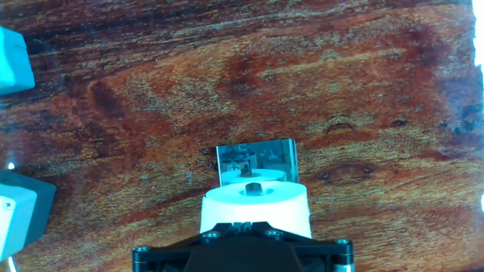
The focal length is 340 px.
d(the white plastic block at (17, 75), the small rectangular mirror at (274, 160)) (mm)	326
